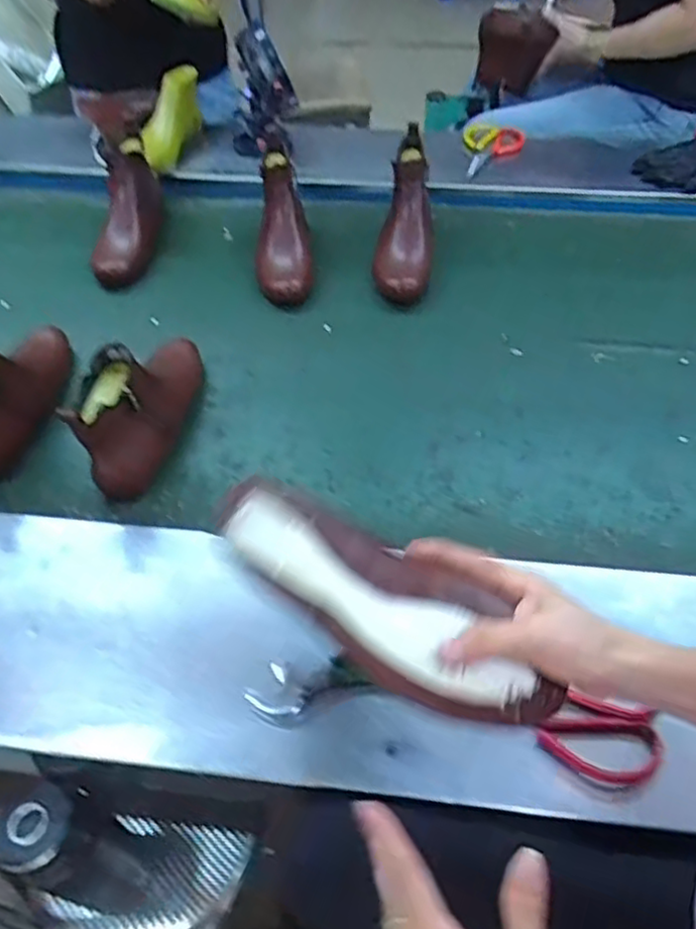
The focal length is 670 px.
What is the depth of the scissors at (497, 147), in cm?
127.8
